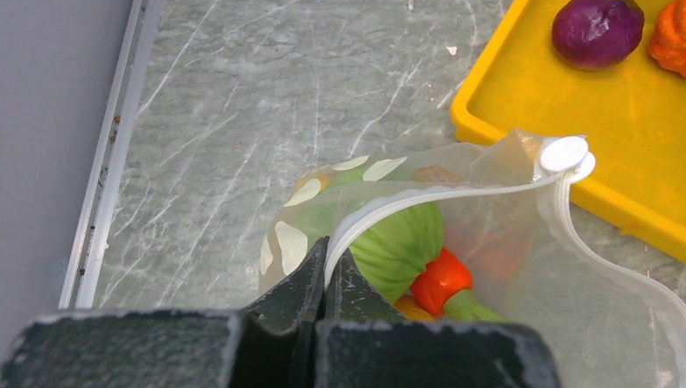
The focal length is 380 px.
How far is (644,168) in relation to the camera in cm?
35.3

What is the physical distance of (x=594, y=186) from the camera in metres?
0.291

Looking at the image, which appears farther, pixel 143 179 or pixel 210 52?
pixel 210 52

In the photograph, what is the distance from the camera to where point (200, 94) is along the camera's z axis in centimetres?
39.8

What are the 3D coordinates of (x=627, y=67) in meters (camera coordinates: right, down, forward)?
(0.290, -0.130, 0.379)

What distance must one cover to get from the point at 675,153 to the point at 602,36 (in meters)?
0.136

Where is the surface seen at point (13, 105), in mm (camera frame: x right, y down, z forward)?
(-285, -76, 330)

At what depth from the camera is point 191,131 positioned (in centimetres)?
38.8

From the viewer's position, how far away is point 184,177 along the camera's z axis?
1.231 ft

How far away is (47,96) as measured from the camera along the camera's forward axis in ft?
1.192

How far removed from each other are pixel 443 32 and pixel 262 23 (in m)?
0.196

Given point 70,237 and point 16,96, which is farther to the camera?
point 70,237

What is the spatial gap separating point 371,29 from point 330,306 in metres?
0.382

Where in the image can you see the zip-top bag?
(522, 253)

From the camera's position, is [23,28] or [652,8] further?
[652,8]

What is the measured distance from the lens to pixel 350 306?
0.082 metres

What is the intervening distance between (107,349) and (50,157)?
1.412 ft

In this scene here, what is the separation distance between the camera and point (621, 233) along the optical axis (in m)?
0.337
